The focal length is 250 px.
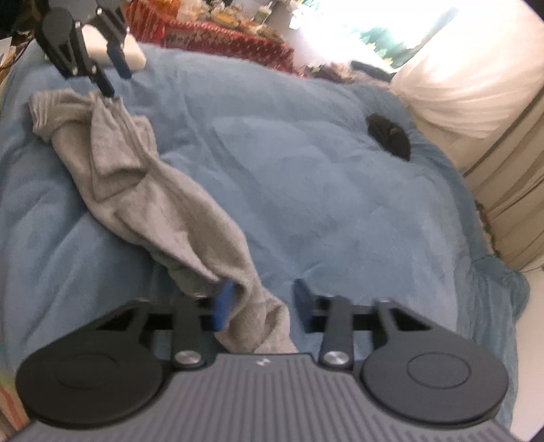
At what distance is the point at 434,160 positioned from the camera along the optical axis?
107.7 cm

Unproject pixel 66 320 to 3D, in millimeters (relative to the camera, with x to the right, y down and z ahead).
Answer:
(-173, 78, 153)

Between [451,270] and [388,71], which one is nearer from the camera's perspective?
[451,270]

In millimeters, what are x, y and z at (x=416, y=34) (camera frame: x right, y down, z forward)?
(999, -1335, 1126)

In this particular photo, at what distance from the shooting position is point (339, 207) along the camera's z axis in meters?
0.421

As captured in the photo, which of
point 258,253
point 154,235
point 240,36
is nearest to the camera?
point 154,235

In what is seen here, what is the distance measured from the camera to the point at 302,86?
72.3 centimetres

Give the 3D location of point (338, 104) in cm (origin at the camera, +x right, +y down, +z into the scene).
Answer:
(25.0, -45.8, 82.9)

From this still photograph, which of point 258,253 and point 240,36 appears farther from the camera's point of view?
point 240,36

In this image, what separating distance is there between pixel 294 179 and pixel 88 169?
12.24 inches

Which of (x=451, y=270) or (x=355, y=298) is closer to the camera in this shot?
(x=355, y=298)

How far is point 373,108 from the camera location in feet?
3.640

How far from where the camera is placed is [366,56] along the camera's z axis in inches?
59.52

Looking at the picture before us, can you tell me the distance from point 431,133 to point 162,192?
1.682m

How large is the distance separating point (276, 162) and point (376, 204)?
0.749ft

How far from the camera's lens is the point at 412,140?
1131mm

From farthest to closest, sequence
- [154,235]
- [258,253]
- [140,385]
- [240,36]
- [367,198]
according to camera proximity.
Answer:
[240,36] → [367,198] → [258,253] → [154,235] → [140,385]

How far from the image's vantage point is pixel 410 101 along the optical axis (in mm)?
1316

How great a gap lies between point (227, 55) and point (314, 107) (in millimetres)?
887

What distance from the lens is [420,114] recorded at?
130.9 centimetres

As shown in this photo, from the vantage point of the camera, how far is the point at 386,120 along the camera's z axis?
1022 mm

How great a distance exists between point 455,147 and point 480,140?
185 mm

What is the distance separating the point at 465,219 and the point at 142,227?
1.402 metres
